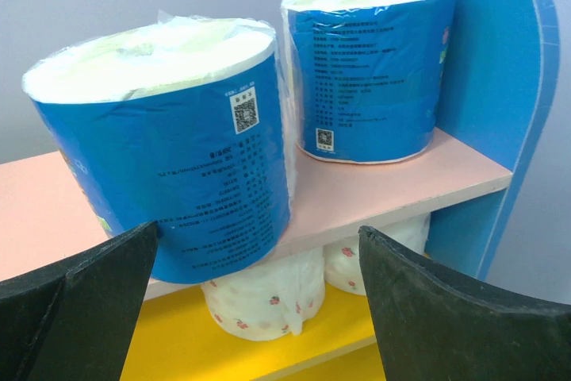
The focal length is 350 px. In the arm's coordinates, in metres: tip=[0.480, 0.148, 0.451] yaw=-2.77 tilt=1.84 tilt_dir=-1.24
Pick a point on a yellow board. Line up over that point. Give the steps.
Yellow board: pixel (183, 349)
Where the gripper would land: (267, 287)
Offset right in the image ≈ -0.090 m
Offset up in the image ≈ 0.046 m, after correcting for the viewing angle (in raw pixels, the point is below the landing spot)
Image right, in the arm's axes = (cos(yaw), sin(yaw)) = (cos(-2.77), sin(-2.77)) = (-0.932, -0.363)
Image up, in the arm's axes = (-sin(yaw), cos(yaw)) = (0.363, -0.932)
Move = offset right × image right + offset up × image up = -0.090 × (-0.932, -0.363) + 0.046 × (0.363, -0.932) = (0.101, -0.010) m
Goal = tip + move = (0.480, 0.148) + (0.101, -0.010) = (0.581, 0.138) m
Distance to move = √(0.101² + (-0.010)²) = 0.101 m
Already lined up (within 0.02 m)? 0.101 ≥ 0.02, so no
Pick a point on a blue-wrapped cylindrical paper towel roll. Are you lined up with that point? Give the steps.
Blue-wrapped cylindrical paper towel roll: pixel (155, 95)
Where the gripper would land: (267, 287)
Offset right in the image ≈ -0.021 m
Offset up in the image ≈ -0.002 m
Image right, in the arm's axes = (cos(yaw), sin(yaw)) = (cos(-2.77), sin(-2.77)) = (-0.932, -0.363)
Image up, in the arm's axes = (-sin(yaw), cos(yaw)) = (0.363, -0.932)
Move = offset right × image right + offset up × image up = -0.021 × (-0.932, -0.363) + (-0.002) × (0.363, -0.932) = (0.019, 0.009) m
Goal = tip + move = (0.480, 0.148) + (0.019, 0.009) = (0.499, 0.157) m
Distance to move = √(0.019² + 0.009²) = 0.021 m
Lined up (within 0.02 m)? 0.021 ≥ 0.02, so no
